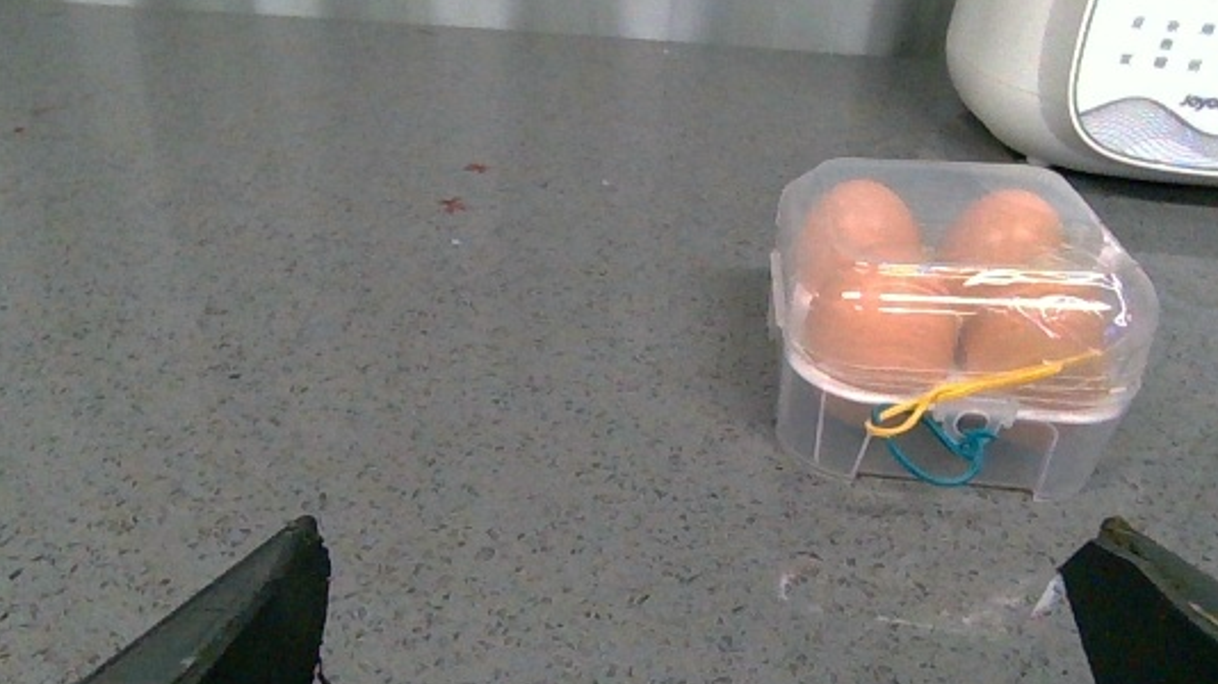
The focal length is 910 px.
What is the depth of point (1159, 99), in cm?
43.0
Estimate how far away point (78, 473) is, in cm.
25.2
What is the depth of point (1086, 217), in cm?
28.3
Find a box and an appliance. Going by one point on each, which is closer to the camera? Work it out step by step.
Box: pixel (965, 322), depth ≈ 24.9 cm
Appliance: pixel (1148, 28), depth ≈ 41.6 cm
Depths: 24.9 < 41.6
Closer: box
